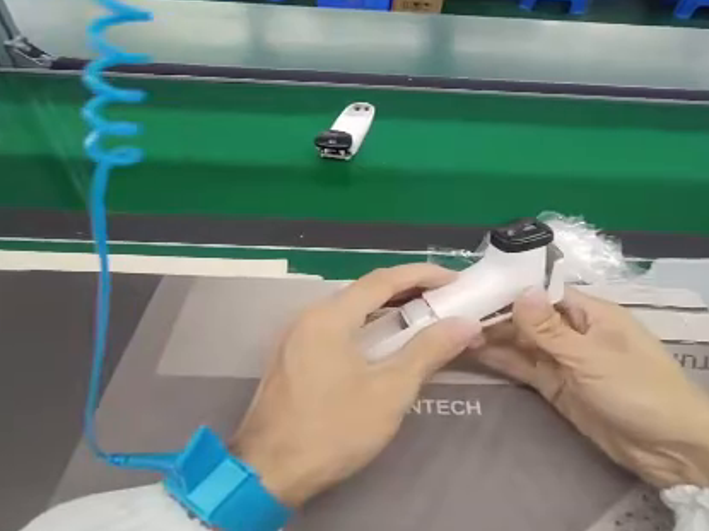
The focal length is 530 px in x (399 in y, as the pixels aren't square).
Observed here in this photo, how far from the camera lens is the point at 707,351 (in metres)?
0.358

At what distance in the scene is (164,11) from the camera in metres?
3.018

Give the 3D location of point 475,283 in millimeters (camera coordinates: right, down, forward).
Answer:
(65, 12, 290)

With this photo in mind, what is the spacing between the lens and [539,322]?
0.906ft

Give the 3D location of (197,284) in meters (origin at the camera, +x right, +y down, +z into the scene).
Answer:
(-0.107, 0.015, 0.387)

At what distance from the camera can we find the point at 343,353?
0.258 meters

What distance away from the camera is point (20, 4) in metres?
2.770

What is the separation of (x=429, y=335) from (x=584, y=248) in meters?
0.171

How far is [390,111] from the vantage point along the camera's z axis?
58.4cm

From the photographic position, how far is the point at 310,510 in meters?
0.299

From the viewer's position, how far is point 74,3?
2.785 metres

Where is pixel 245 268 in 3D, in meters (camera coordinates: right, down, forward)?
(-0.077, 0.001, 0.398)

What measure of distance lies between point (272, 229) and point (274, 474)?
25.4 centimetres

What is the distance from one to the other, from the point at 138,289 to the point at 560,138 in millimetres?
493

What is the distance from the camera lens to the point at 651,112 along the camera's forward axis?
0.588 metres
